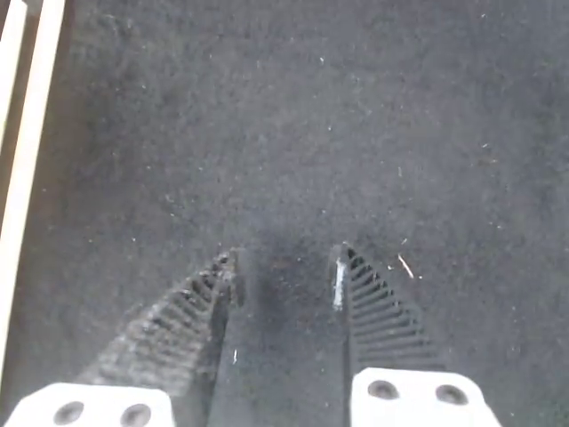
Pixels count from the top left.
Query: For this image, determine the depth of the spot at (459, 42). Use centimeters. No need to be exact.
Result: The depth is 14 cm.
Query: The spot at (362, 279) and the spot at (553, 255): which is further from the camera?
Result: The spot at (553, 255).
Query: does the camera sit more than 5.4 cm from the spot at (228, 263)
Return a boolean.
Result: True
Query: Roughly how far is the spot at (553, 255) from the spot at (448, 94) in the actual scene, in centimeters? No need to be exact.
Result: Around 7 cm, point to point.
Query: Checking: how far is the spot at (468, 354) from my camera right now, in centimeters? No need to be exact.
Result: It's 14 cm away.
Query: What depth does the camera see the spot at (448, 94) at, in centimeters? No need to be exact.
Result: Looks like 14 cm.
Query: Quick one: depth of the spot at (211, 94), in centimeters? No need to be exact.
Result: I'd estimate 14 cm.
